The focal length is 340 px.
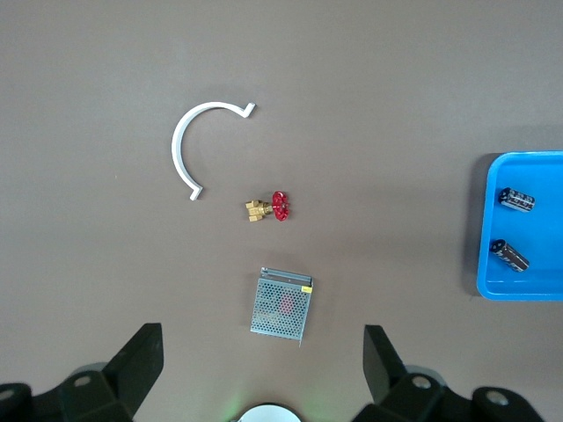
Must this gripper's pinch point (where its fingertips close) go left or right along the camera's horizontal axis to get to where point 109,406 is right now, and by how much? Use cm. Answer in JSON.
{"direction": "left", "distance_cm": 3.4}

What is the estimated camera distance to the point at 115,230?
653 millimetres

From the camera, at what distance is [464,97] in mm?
570

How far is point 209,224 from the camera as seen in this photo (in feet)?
2.101

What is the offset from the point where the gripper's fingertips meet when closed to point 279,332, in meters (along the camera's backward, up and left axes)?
(-0.472, -0.159, -0.001)

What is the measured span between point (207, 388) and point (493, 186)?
674mm

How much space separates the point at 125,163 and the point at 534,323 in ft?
2.721

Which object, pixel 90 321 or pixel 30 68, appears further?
pixel 90 321

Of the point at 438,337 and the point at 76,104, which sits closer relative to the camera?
the point at 76,104

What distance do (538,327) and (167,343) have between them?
2.401ft

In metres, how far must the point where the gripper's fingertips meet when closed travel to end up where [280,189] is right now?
0.468

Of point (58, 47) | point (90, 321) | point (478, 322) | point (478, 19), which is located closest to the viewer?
point (478, 19)

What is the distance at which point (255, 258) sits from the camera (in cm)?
65.0

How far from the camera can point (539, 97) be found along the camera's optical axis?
1.851 feet

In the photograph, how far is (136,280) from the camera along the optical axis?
2.204 ft

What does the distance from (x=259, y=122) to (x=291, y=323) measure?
36.8 cm

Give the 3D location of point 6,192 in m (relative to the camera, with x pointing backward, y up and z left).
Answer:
(-0.647, 0.043, 0.532)

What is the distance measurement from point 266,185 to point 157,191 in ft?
0.670

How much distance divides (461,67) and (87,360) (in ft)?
2.996

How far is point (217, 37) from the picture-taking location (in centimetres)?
57.1

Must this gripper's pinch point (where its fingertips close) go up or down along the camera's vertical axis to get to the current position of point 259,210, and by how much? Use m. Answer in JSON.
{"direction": "up", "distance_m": 0.070}

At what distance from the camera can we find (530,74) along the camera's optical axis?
558 millimetres

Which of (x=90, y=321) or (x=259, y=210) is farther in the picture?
(x=90, y=321)

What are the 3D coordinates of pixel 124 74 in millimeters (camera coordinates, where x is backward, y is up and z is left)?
(-591, 246, 279)

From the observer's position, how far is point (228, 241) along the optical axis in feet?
2.117

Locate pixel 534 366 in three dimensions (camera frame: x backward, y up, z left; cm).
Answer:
(-66.6, -29.8, -49.2)

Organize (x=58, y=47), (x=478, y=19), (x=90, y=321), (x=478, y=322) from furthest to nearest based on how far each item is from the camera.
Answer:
(x=90, y=321) → (x=478, y=322) → (x=58, y=47) → (x=478, y=19)
